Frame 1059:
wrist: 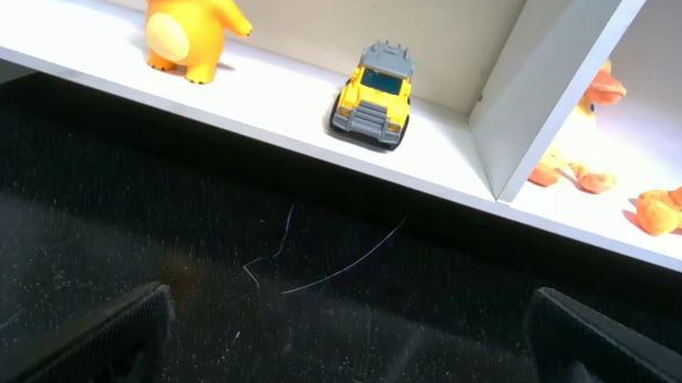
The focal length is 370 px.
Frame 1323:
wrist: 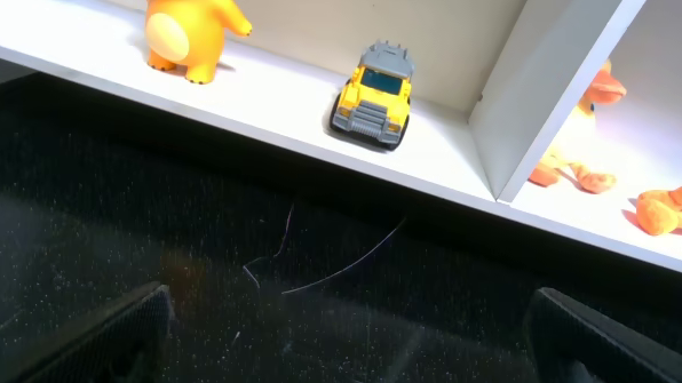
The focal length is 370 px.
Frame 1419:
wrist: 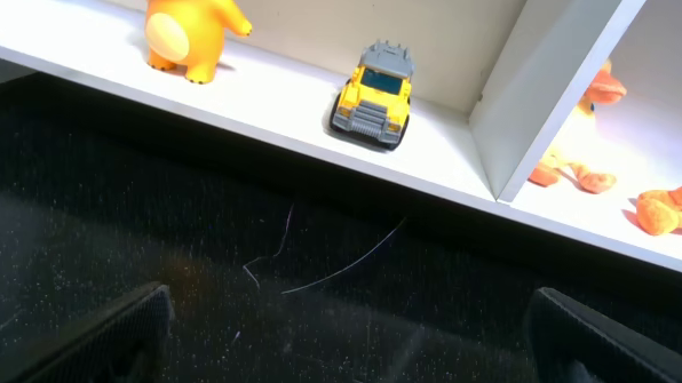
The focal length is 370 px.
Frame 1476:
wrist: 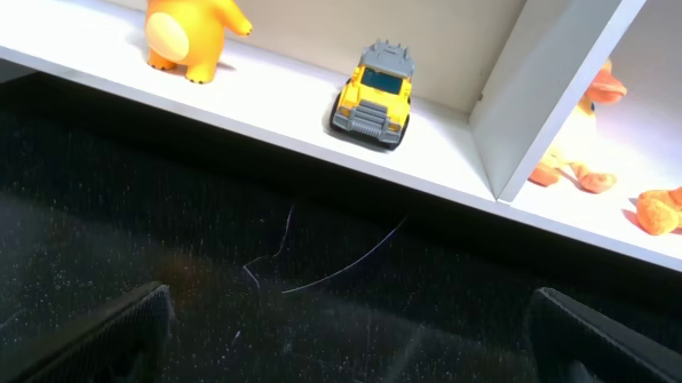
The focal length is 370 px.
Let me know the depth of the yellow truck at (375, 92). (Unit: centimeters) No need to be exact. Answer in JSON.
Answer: {"answer_cm": 30}
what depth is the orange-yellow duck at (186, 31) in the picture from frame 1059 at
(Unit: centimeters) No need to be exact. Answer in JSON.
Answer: {"answer_cm": 30}
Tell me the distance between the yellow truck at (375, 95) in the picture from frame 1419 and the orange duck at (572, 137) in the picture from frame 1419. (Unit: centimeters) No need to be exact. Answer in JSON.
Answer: {"answer_cm": 19}
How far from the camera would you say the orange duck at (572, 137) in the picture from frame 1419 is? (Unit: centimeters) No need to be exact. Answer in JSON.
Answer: {"answer_cm": 35}
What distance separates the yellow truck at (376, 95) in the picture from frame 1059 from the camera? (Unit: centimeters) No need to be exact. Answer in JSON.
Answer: {"answer_cm": 30}
